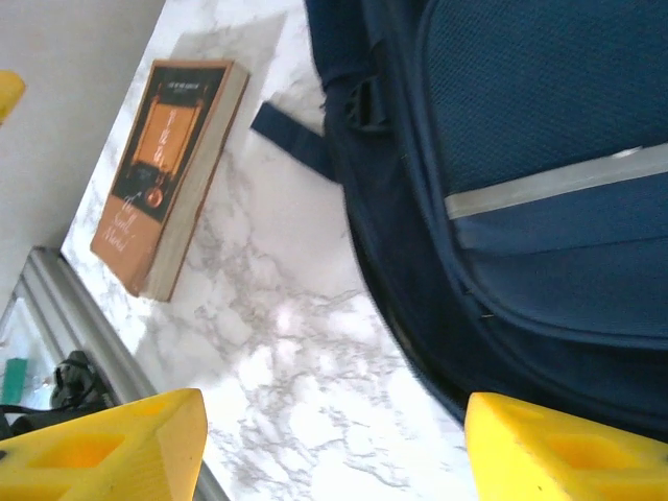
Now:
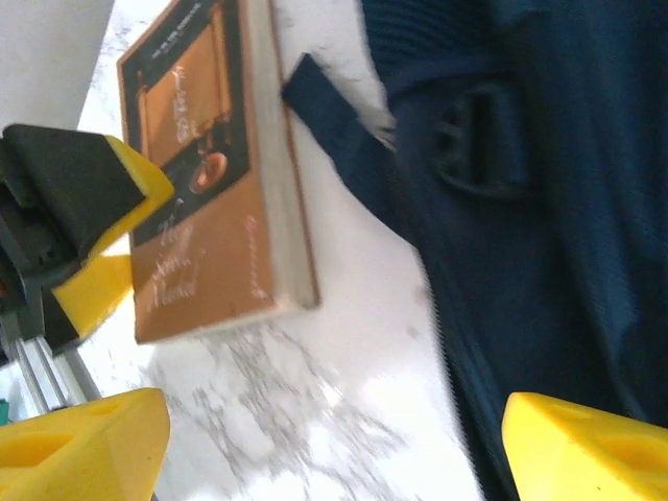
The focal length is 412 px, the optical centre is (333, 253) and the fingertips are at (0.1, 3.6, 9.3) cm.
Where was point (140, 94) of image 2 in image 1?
[154, 99]
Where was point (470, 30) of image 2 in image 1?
[360, 51]
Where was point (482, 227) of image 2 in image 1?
[367, 147]
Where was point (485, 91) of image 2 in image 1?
[368, 80]
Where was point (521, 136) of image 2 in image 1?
[381, 99]
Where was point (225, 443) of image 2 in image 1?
[217, 338]
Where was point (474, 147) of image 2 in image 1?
[363, 107]
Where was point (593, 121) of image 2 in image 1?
[403, 87]
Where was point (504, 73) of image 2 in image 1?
[374, 71]
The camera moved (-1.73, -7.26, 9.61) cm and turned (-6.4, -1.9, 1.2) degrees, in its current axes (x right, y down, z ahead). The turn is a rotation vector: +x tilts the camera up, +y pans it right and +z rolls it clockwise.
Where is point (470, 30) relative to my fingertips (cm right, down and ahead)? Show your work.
Same point in image 1: (360, 51)
Lens distortion: small
With the camera's turn undone = (360, 51) rotated by (6.4, 1.9, -1.2) degrees = (371, -11)
Disparity in x = 371 − 470 = -99 px
Pixels from centre = 371 − 333 = 38 px
Depth = (focal length × move right − pixels from centre × move ahead) / disparity = (412 × (-1.73) − 38 × 9.61) / (-99) = (-712.76 − 365.18) / (-99) = -1077.94 / (-99) = 10.9 cm
Right of the camera = (x − centre x) × depth / focal length = (470 − 333) × 10.9 / 412 = 3.6 cm
Down from the camera = (y − centre y) × depth / focal length = (30 − 253) × 10.9 / 412 = -5.9 cm
Offset = (right, down, depth) − fingertips = (3.6, -5.9, 10.9) − (0.1, 3.6, 9.3) = (3.5, -9.5, 1.6) cm
Would closing now pinch that exact spot? no
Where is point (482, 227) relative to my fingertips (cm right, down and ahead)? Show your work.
Same point in image 1: (367, 147)
Lens distortion: small
With the camera's turn undone = (367, 147) rotated by (6.4, 1.9, -1.2) degrees = (379, 95)
Disparity in y = 95 − 227 = -132 px
Pixels from centre = 95 − 253 = -158 px
Depth = (focal length × move down − pixels from centre × move ahead) / disparity = (412 × (-7.26) − (-158) × 9.61) / (-132) = (-2991.12 − (-1518.38)) / (-132) = -1472.74 / (-132) = 11.2 cm
Right of the camera = (x − centre x) × depth / focal length = (482 − 333) × 11.2 / 412 = 4.1 cm
Down from the camera = (y − centre y) × depth / focal length = (227 − 253) × 11.2 / 412 = -0.7 cm
Offset = (right, down, depth) − fingertips = (4.1, -0.7, 11.2) − (0.1, 3.6, 9.3) = (4.0, -4.3, 1.9) cm
Would closing now pinch that exact spot? no
